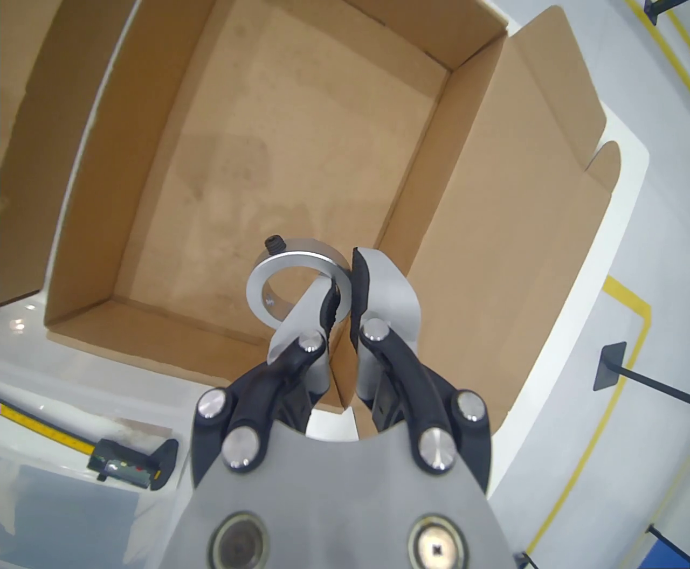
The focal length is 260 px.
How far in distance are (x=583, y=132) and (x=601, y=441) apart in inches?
92.58

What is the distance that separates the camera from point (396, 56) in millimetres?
216

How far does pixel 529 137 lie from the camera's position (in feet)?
0.692

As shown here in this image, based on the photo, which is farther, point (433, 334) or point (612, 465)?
point (612, 465)

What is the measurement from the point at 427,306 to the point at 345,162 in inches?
5.62

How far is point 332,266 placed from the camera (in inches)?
4.50

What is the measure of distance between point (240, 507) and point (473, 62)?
0.295m

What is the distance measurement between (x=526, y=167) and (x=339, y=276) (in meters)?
0.216

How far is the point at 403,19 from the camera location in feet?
0.645

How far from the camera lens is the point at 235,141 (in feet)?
0.672

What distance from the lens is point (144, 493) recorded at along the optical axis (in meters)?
0.243

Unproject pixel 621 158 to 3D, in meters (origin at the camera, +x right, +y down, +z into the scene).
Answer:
(0.338, -0.142, 0.288)

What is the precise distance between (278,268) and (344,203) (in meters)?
0.138

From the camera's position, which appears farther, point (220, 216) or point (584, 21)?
point (584, 21)

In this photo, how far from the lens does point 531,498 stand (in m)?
1.493

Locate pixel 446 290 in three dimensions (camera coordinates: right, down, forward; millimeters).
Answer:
(85, 13, 213)

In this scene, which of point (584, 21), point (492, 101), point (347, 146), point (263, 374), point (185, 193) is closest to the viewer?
point (263, 374)

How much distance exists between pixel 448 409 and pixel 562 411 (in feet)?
6.519

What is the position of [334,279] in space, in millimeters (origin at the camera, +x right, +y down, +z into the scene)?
(-4, 3, 119)

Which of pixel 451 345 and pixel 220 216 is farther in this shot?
pixel 451 345

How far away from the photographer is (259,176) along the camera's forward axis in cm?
21.4

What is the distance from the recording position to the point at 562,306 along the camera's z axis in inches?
12.48

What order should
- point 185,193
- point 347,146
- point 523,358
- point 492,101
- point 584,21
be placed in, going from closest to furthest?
point 492,101 → point 185,193 → point 347,146 → point 523,358 → point 584,21
